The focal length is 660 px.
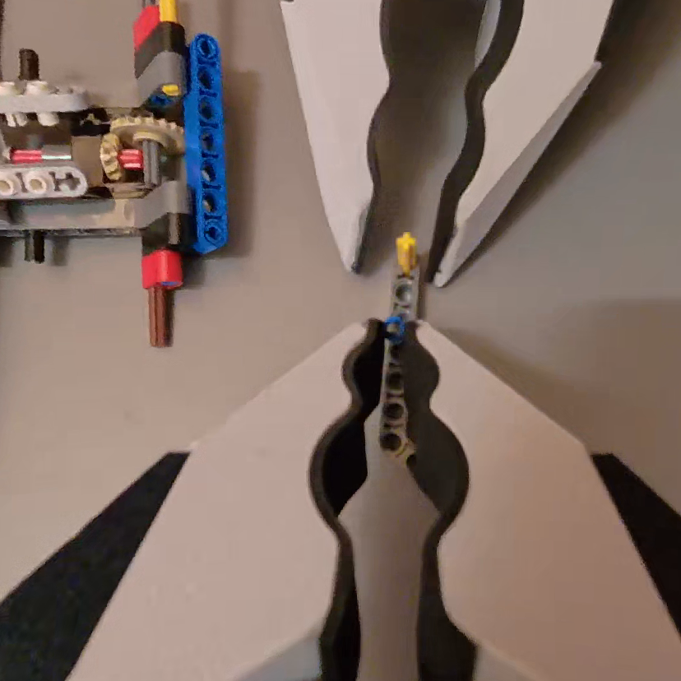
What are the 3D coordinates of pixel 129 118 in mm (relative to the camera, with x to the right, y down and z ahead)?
(-54, -56, 185)

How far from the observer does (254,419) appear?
10.5 centimetres

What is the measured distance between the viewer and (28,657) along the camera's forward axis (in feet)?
0.223

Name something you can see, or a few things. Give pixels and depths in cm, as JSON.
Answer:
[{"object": "partly built gearbox assembly", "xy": [94, 150], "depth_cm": 19.1}]

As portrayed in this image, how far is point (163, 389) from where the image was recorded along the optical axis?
0.186m

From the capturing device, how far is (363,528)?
171 mm

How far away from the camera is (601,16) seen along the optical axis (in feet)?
0.468

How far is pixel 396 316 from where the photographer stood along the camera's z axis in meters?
0.178

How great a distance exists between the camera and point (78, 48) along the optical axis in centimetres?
21.4

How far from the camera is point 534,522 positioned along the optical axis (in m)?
0.082
